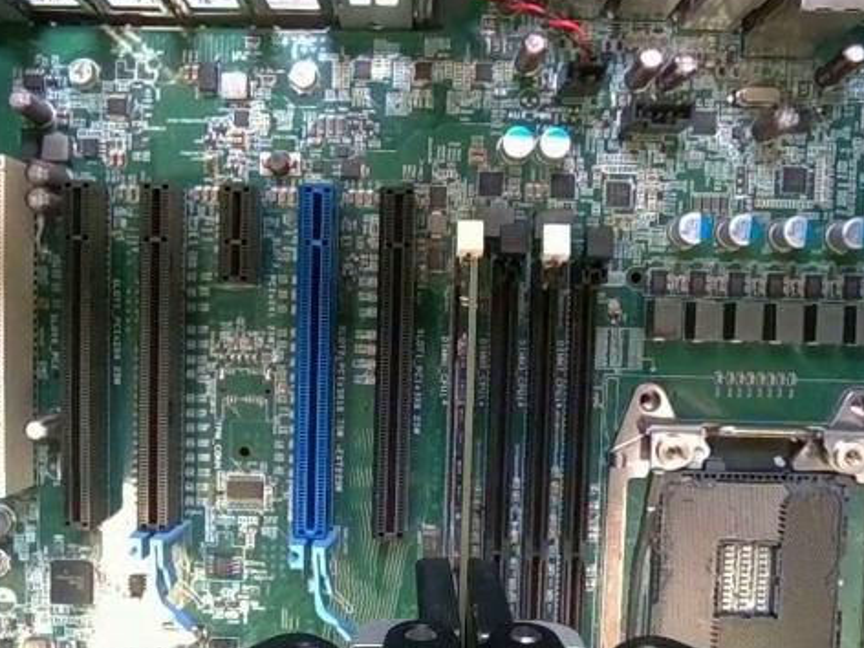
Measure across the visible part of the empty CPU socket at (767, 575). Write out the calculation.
Actual size ~ 4.7 cm
Endpoints: (659, 569), (834, 579)
Size in pixels = sqrt((834 - 659)**2 + (579 - 569)**2) = 175 px
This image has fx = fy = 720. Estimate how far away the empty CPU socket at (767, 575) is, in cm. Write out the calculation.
Depth = focal length * actual size / size in pixels = 720 * 4.7 / 175 = 19.3 cm
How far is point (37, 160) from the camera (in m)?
0.182
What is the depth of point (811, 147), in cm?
18.7
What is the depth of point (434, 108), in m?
0.189
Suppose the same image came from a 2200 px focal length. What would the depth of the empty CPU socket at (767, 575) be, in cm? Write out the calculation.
Depth = focal length * actual size / size in pixels = 2200 * 4.7 / 175 = 59.1 cm
